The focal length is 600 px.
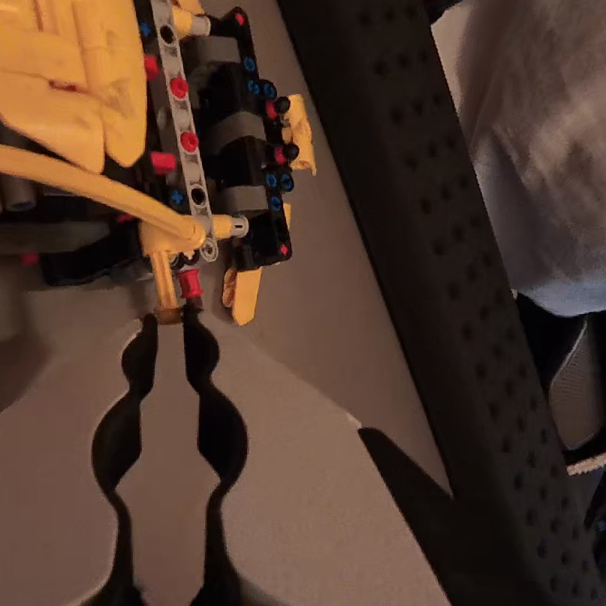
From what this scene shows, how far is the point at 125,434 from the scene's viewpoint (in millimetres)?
95

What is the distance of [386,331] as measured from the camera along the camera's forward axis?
0.981 ft

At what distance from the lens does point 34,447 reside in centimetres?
8.3

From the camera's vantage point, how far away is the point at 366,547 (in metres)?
0.076

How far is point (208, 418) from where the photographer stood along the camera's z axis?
104 millimetres

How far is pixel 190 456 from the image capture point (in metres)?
0.192
